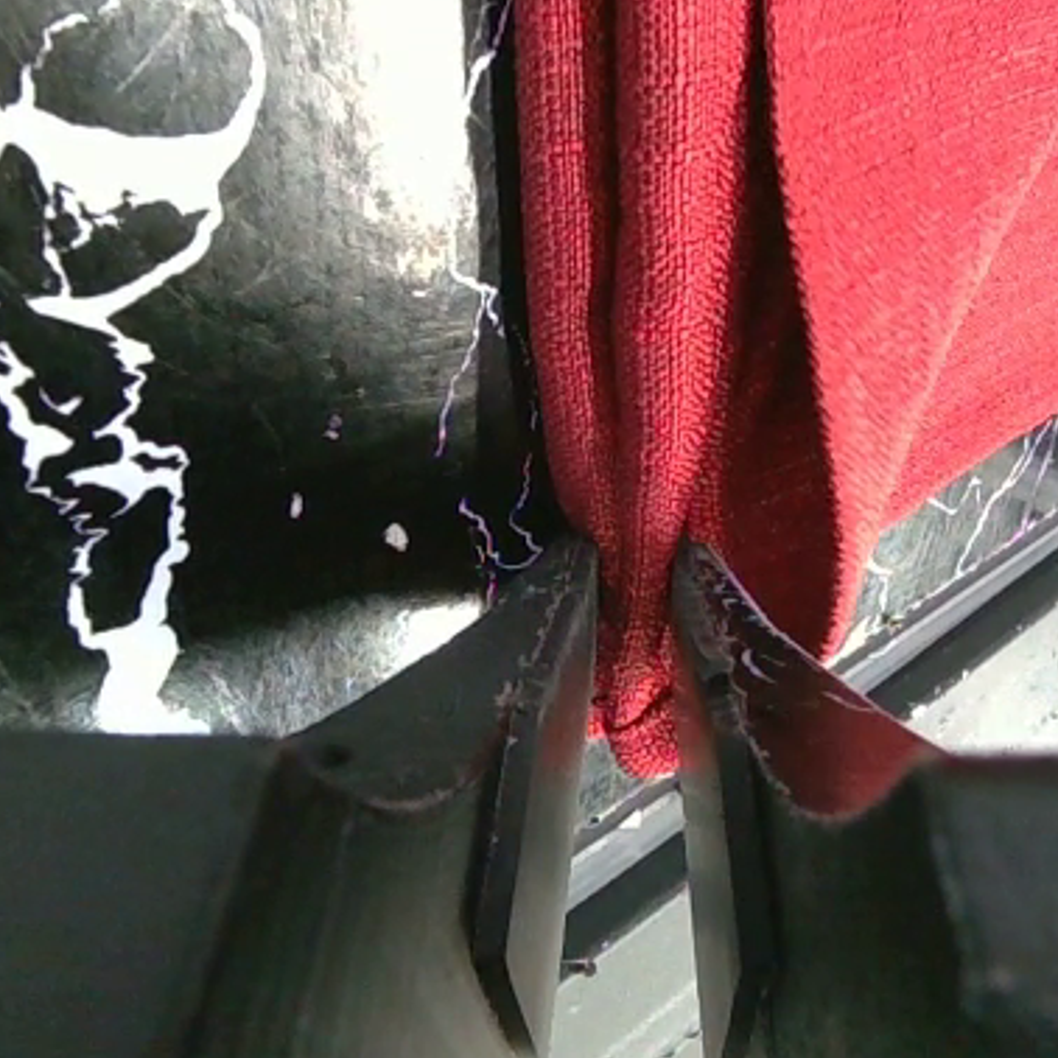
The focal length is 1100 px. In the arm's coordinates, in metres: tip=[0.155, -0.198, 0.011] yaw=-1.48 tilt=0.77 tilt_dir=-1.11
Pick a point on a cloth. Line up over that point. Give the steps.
Cloth: pixel (941, 57)
Going straight down, the gripper lands at: (622, 560)
Error right in the image ≈ 0.057 m
Error up in the image ≈ 0.058 m
Image right, in the arm's axes = (cos(yaw), sin(yaw)) = (cos(-1.48), sin(-1.48)) = (0.091, -0.996)
Image up, in the arm's axes = (-sin(yaw), cos(yaw)) = (0.996, 0.091)
Move = error right · image right + error up · image up = 0.057 · (0.091, -0.996) + 0.058 · (0.996, 0.091) = (0.063, -0.051) m
Target = tip + move = (0.155, -0.198) + (0.063, -0.051) = (0.218, -0.249) m
Length of the move = √(0.063² + (-0.051)²) = 0.081 m
Lined up before the move (within 0.02 m)? 0.081 ≥ 0.02, so no
